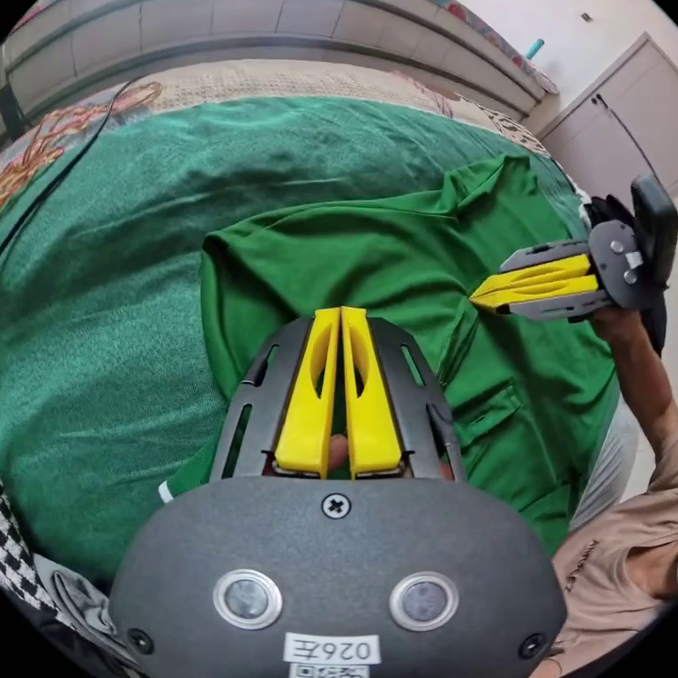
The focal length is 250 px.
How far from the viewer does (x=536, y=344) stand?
0.349 meters

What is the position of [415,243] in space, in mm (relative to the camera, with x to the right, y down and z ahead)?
(101, -123, 300)

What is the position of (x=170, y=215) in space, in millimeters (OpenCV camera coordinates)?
(-194, -135, 222)

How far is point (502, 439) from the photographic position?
27.8 cm

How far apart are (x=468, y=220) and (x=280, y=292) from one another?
33.8 cm

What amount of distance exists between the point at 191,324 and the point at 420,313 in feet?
0.814

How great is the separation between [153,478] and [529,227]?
785mm

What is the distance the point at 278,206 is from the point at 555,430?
57.1cm

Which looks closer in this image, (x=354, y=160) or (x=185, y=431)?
(x=185, y=431)

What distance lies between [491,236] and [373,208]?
0.778 ft

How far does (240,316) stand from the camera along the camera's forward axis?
230mm

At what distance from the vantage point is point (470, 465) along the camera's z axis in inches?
9.96

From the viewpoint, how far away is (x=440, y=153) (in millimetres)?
391

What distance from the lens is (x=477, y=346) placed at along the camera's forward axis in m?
0.290

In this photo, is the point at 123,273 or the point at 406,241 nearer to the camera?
the point at 123,273

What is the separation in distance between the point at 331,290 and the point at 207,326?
128mm

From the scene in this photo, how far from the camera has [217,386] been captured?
0.712 feet

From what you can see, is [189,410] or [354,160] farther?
[354,160]

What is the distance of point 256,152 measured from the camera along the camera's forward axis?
0.256 metres

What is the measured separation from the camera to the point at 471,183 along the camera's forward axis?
0.390 meters

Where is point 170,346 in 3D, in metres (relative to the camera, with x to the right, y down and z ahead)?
(-0.164, 0.011, 0.211)
